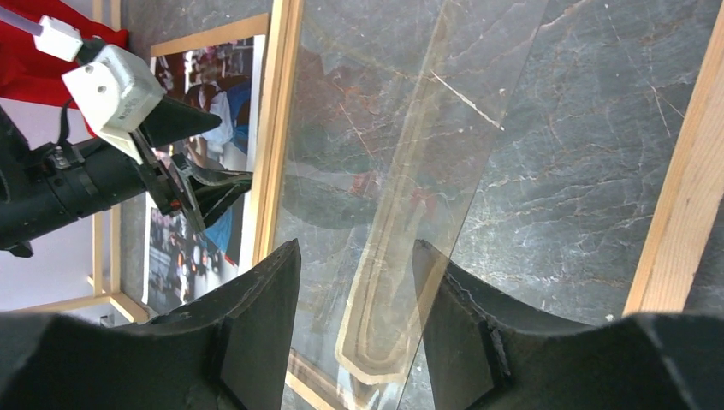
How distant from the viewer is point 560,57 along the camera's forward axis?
20.8cm

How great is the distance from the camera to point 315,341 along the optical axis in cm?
34.6

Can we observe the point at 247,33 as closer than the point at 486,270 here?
No

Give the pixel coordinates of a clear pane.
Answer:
[385, 128]

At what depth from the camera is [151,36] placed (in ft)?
1.876

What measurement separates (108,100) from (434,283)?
0.795ft

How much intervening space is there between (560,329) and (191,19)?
56.3 centimetres

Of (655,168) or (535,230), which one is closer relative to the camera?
(655,168)

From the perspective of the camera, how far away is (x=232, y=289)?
93mm

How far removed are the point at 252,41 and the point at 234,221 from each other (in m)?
0.197

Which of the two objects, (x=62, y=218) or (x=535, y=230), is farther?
(x=62, y=218)

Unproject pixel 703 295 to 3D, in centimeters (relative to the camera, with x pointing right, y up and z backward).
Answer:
(16.0, -4.2, -17.2)

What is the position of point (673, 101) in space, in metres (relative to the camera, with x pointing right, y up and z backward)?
(0.149, 0.050, -0.177)

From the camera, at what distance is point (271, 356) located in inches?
4.00

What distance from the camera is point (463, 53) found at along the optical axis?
24.4cm

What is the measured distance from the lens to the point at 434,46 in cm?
25.8

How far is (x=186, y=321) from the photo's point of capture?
0.070 metres

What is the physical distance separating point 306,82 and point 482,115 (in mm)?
176
